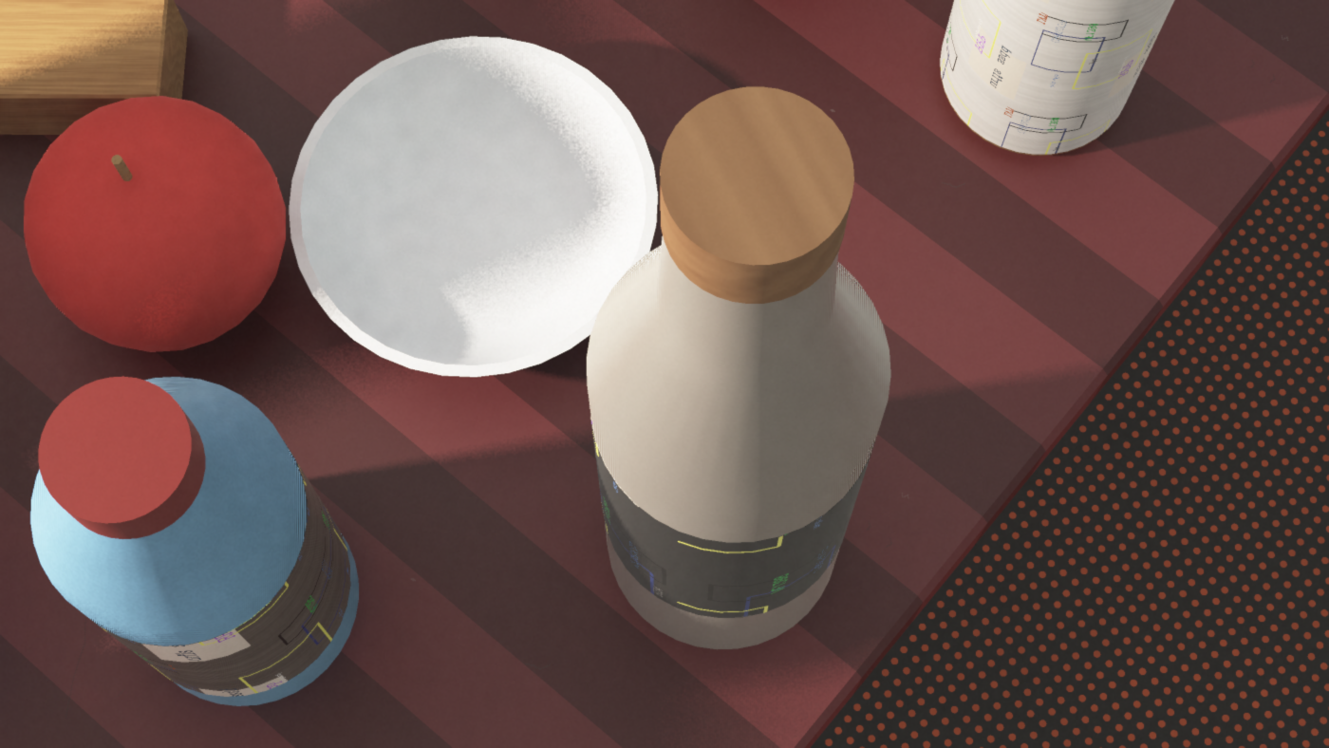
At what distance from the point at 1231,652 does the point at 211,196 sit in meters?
0.818

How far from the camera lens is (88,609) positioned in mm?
435

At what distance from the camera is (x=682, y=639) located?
1.726 ft

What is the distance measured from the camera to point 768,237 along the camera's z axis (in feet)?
1.036

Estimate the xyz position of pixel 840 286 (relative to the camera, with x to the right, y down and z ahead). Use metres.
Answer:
(0.032, -0.016, 0.377)

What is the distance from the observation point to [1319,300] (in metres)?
1.239

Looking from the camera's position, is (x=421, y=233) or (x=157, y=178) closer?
(x=157, y=178)

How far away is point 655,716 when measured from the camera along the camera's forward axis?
0.524 meters

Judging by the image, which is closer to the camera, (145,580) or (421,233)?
(145,580)

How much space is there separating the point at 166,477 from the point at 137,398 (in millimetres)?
18

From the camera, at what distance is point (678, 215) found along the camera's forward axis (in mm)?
317

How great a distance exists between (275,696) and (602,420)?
163 mm

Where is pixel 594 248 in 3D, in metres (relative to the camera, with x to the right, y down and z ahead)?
(-0.019, -0.034, 0.555)

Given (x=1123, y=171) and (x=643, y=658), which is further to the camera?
(x=1123, y=171)

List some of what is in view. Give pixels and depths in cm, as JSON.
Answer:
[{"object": "bottle", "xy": [193, 537], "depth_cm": 42.2}]

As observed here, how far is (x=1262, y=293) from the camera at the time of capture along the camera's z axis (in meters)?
1.241

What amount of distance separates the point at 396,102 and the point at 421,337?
6.6cm

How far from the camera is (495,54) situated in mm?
555
